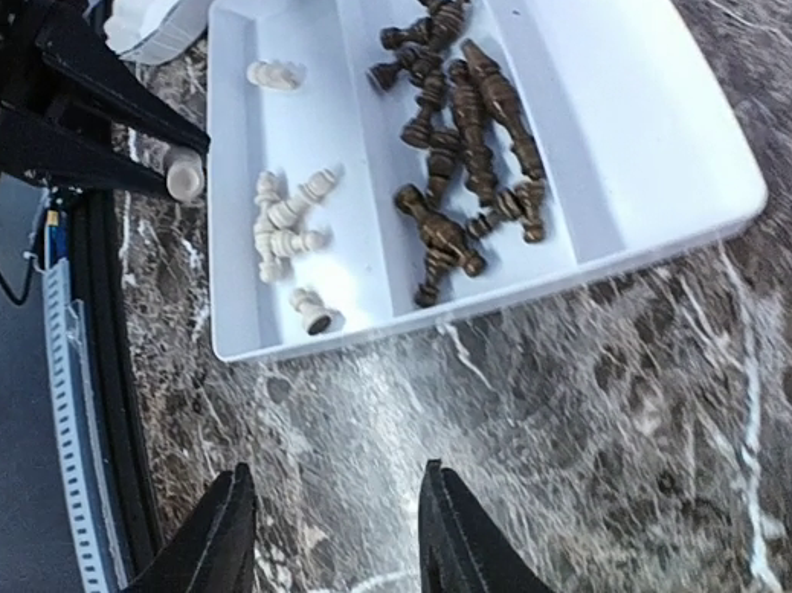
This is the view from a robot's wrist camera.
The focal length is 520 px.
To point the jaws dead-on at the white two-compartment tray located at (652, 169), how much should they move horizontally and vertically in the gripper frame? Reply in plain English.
In the gripper frame, pointing the fingers straight at the white two-compartment tray located at (652, 169) calls for a shift of 13.9 cm right and 2.4 cm up.
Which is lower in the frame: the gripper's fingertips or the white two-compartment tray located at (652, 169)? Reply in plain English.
In the frame, the gripper's fingertips appear lower than the white two-compartment tray located at (652, 169).
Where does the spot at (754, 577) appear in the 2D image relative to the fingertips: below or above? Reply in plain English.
The spot at (754, 577) appears below the fingertips in the 2D image.
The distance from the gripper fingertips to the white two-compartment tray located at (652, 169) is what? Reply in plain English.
From the fingertips, the distance to the white two-compartment tray located at (652, 169) comes to 19.3 cm.
